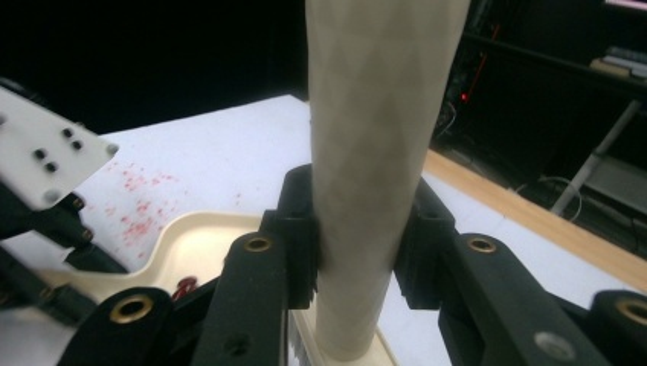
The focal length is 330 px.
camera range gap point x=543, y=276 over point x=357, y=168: 25cm
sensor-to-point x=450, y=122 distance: 182cm
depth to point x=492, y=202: 44cm
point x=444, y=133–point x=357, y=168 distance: 194cm
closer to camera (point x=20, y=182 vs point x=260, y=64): point x=20, y=182
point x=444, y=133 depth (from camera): 186cm
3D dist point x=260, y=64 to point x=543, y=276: 125cm
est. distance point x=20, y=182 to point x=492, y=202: 46cm
